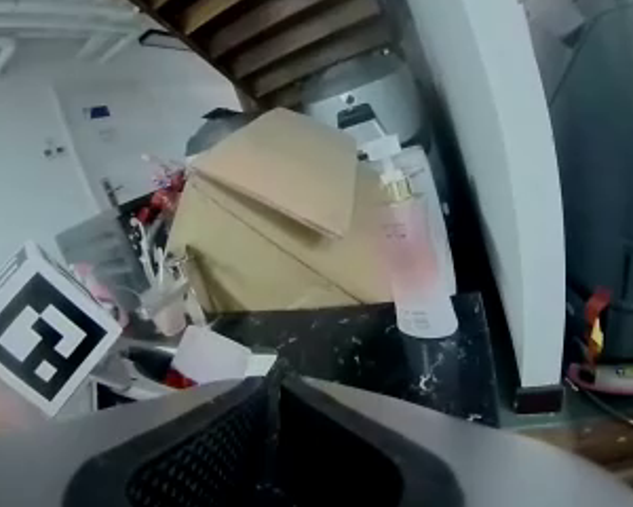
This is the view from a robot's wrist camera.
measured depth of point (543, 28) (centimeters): 54
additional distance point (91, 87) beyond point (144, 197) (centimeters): 131
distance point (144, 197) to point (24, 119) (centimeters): 201
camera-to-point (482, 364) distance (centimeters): 34
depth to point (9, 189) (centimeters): 161
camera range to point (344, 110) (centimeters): 131
